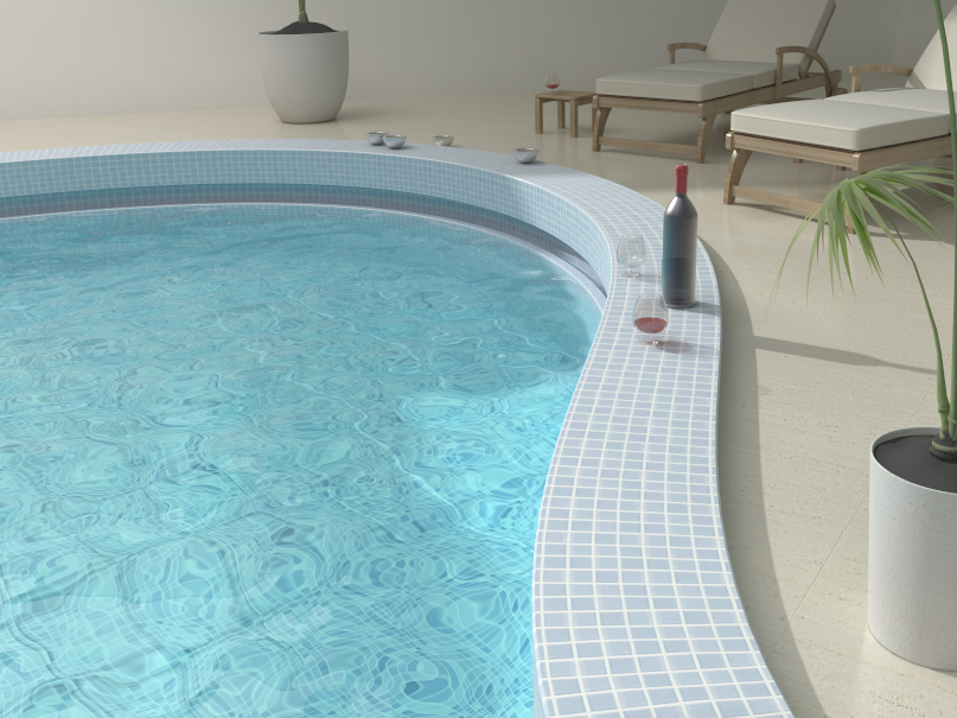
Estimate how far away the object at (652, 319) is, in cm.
292.4
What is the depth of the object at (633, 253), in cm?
353.9
